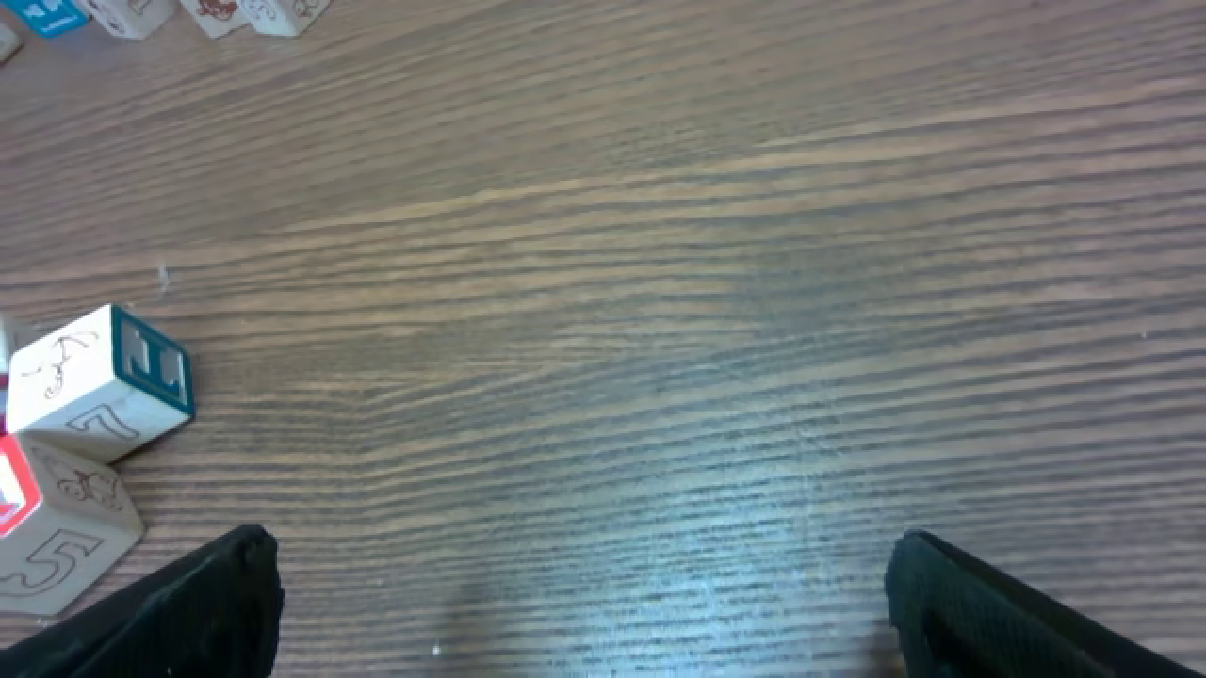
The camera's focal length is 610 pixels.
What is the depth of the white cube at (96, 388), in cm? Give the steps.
Real size ≈ 4.0 cm
Opposite edges: (64, 328), (129, 451)
Size in the image = sqrt((129 - 64)^2 + (451 - 328)^2) = 139 px
Distance = focal length * real size / size in the image = 610 * 4.0 / 139 = 17.6 cm
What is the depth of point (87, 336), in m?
0.17
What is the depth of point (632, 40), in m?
0.24
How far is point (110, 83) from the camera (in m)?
0.32
